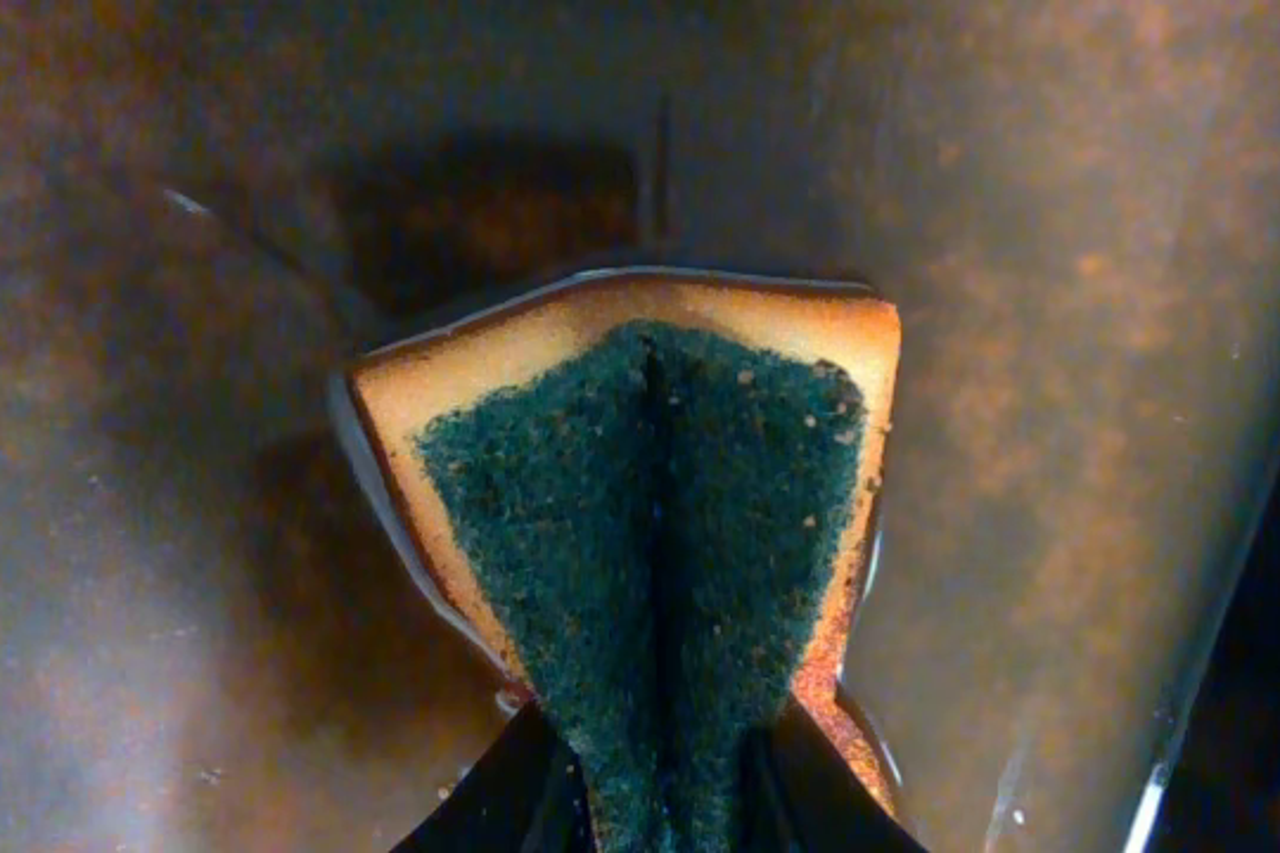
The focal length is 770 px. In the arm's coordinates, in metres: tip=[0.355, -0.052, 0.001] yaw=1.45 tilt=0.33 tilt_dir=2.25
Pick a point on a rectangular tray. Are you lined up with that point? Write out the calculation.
Rectangular tray: pixel (1084, 356)
Spot straight below the gripper: (656, 700)
Gap right in the picture ≈ 0.060 m
Gap up in the picture ≈ 0.042 m
Picture right, in the arm's axes = (cos(yaw), sin(yaw)) = (cos(1.45), sin(1.45)) = (0.121, 0.993)
Picture up, in the arm's axes = (-sin(yaw), cos(yaw)) = (-0.993, 0.121)
Move = gap right × picture right + gap up × picture up = 0.060 × (0.121, 0.993) + 0.042 × (-0.993, 0.121) = (-0.034, 0.065) m
New position = tip + move = (0.355, -0.052) + (-0.034, 0.065) = (0.321, 0.013) m
Length of the move = √((-0.034)² + 0.065²) = 0.073 m
Lined up (within 0.02 m)? 0.073 ≥ 0.02, so no
